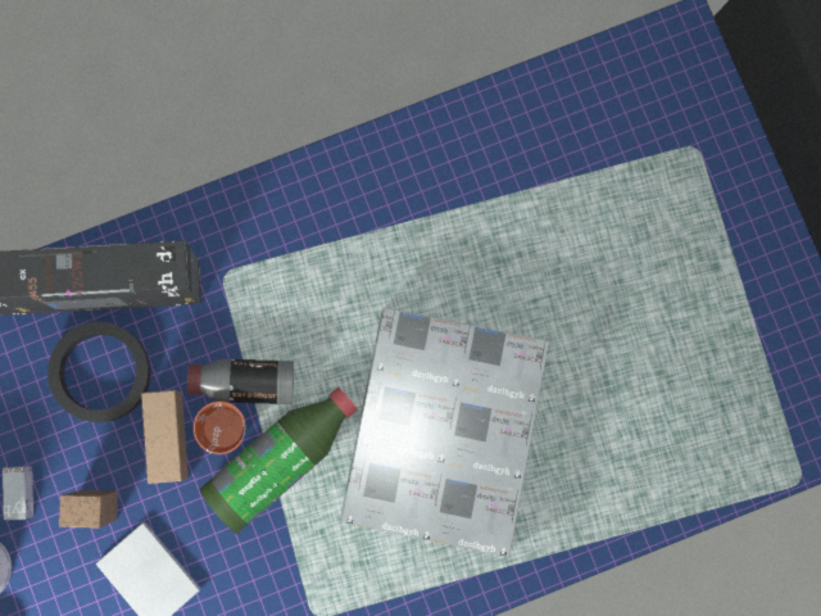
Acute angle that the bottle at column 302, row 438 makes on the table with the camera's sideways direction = 41 degrees
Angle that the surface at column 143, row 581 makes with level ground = 0 degrees
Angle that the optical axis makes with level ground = 82 degrees
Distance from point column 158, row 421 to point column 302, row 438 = 14 centimetres
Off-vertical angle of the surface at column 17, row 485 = 88 degrees
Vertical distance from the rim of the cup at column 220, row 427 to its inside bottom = 5 centimetres
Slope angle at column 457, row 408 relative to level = 0 degrees
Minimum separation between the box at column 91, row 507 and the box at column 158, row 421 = 4 centimetres
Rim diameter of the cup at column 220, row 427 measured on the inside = 5 centimetres
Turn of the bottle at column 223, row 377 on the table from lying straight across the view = 1 degree
